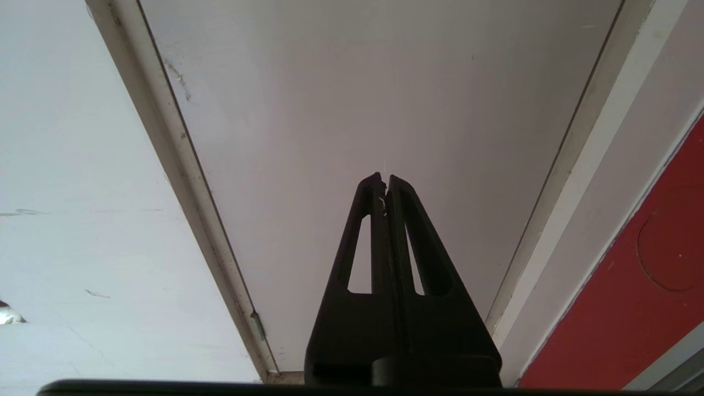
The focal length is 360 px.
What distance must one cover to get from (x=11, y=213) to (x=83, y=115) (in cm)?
24.4

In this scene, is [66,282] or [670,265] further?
[66,282]

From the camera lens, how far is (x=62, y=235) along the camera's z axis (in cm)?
55.7

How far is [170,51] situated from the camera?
402 millimetres

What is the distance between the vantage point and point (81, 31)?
14.28 inches

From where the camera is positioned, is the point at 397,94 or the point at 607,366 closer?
the point at 397,94

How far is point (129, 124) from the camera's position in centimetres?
43.1

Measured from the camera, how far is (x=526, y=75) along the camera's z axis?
42.9 cm

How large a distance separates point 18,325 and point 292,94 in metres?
0.79

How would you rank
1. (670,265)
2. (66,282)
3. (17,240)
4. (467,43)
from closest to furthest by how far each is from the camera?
(467,43), (670,265), (17,240), (66,282)

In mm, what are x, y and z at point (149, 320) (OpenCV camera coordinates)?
(-416, 246, 722)

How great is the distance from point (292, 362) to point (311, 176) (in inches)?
24.18

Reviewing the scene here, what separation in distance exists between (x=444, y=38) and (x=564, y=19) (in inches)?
5.16

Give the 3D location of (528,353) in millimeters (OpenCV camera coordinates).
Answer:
(406, 358, 823)

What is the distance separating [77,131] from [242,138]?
0.20 meters

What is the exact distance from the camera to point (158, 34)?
1.279ft

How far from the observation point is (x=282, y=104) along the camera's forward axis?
17.58 inches

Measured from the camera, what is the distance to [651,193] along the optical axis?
0.49m

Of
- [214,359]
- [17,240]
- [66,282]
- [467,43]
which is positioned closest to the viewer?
[467,43]

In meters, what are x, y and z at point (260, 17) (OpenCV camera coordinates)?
(-0.100, -0.195, 0.382)

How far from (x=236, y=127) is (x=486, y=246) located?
1.503 ft

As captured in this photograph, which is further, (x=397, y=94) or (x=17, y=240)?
(x=17, y=240)

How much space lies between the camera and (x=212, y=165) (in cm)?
50.5
